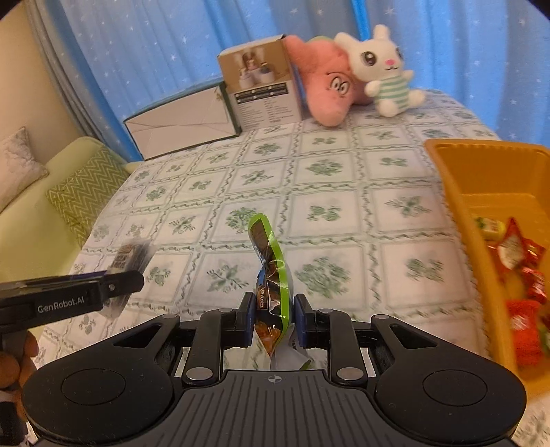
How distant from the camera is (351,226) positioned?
271mm

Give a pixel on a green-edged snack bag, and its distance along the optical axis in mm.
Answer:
(272,272), 140 mm

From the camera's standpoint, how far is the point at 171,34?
626mm

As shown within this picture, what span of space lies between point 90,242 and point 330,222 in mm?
430

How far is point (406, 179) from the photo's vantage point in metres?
0.294

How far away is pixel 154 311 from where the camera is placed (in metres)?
0.262

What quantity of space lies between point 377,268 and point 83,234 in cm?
125.6

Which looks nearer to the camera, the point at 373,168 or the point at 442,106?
the point at 373,168

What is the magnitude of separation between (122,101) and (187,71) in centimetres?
49.2

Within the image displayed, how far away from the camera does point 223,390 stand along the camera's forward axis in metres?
0.051

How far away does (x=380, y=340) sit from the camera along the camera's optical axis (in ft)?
0.243

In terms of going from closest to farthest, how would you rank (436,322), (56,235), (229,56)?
(436,322), (229,56), (56,235)

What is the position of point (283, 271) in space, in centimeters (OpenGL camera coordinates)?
(0.5, -1.8, -13.6)

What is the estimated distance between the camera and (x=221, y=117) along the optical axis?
0.483m

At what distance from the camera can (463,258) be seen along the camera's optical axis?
7.96 inches

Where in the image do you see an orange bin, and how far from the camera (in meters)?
[481,179], 0.232 meters

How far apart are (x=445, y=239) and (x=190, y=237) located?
30.6cm

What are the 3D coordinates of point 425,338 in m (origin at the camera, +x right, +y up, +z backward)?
(0.048, -0.032, -0.067)

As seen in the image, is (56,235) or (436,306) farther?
(56,235)
